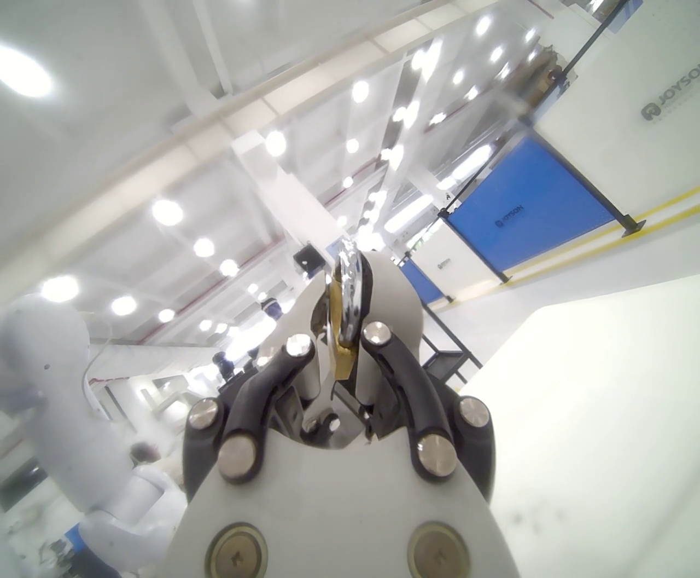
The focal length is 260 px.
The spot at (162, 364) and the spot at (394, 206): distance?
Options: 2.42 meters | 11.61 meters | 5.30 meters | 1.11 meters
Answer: 5.30 meters
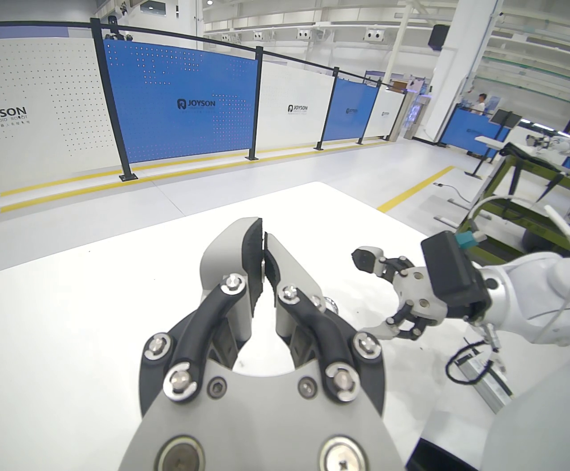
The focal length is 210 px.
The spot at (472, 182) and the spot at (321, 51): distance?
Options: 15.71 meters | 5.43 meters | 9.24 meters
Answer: 5.43 meters
